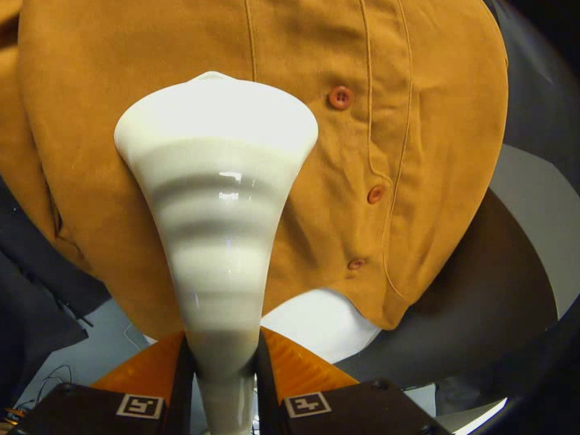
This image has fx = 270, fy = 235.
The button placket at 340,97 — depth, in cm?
approx. 14.7 centimetres
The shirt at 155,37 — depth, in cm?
approx. 9.7 centimetres
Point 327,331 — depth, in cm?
approx. 33.3 centimetres
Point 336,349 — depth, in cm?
approx. 38.6 centimetres
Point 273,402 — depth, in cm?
approx. 7.2 centimetres
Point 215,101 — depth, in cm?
approx. 11.7 centimetres
